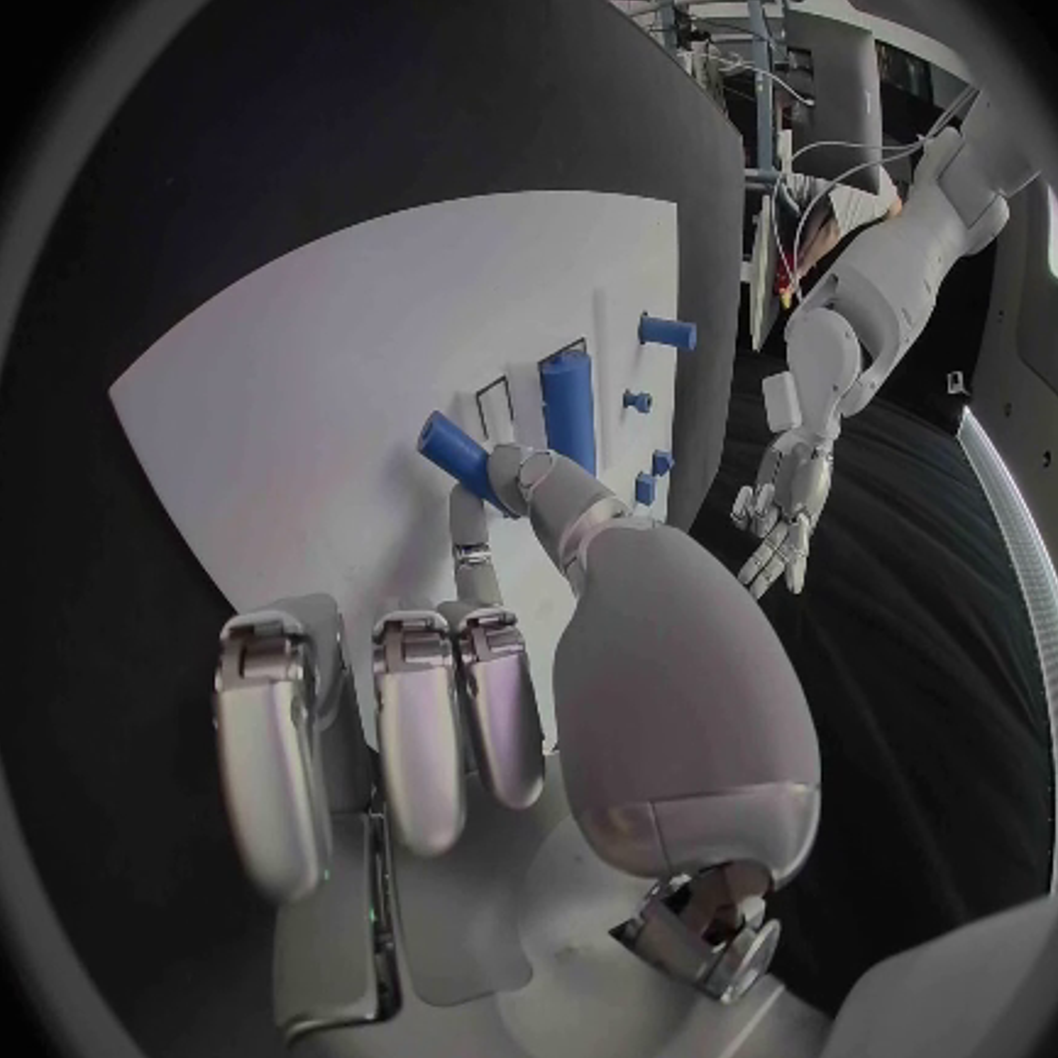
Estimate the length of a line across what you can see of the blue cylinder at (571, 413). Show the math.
Actual size ~ 2.5 cm
Edges: (546, 416), (593, 412)
Size in pixels = sqrt((593 - 546)**2 + (416 - 412)**2) = 47 px
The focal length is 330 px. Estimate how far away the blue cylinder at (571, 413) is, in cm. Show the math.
Distance from the camera = focal length * actual size / size in pixels = 330 * 2.5 / 47 = 17.6 cm
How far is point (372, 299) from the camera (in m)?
0.094
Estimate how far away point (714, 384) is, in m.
0.525
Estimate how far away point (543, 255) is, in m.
0.145
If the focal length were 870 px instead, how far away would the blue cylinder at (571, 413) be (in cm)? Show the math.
Distance from the camera = focal length * actual size / size in pixels = 870 * 2.5 / 47 = 46.3 cm
